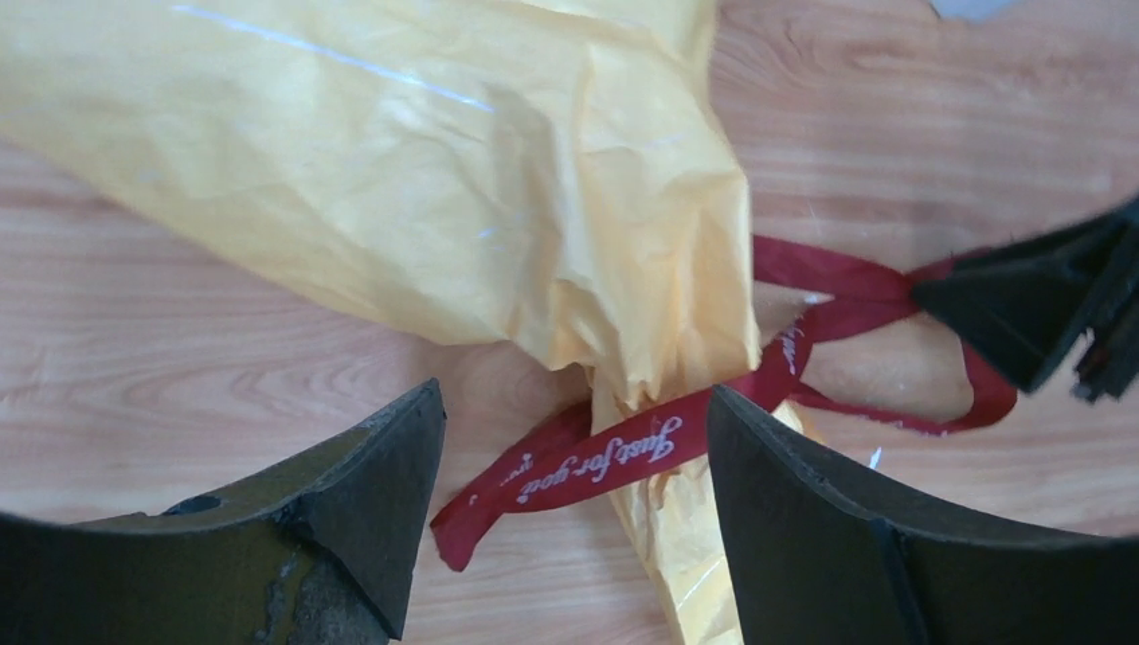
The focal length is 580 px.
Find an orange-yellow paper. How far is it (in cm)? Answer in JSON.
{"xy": [453, 160], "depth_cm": 18.4}
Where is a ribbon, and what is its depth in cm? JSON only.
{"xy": [563, 466], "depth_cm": 23.4}
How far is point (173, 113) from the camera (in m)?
0.184
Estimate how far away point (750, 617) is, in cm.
11.1
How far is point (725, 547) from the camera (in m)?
0.127
